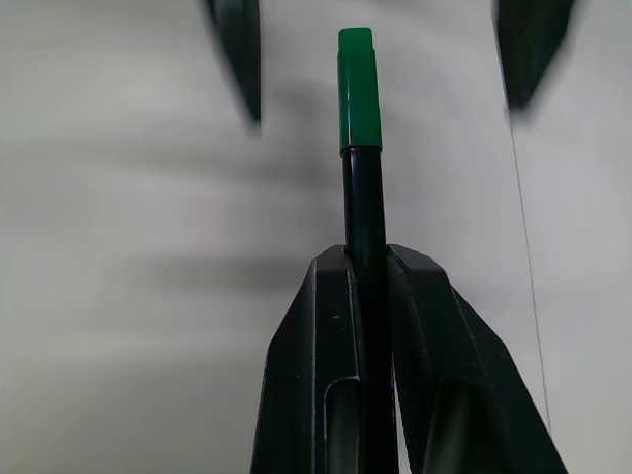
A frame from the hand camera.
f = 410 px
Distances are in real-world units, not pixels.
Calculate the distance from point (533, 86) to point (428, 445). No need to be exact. 10 centimetres
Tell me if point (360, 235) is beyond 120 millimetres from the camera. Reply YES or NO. NO
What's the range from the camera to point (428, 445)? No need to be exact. 6 centimetres
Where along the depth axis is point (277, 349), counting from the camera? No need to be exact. 7 centimetres
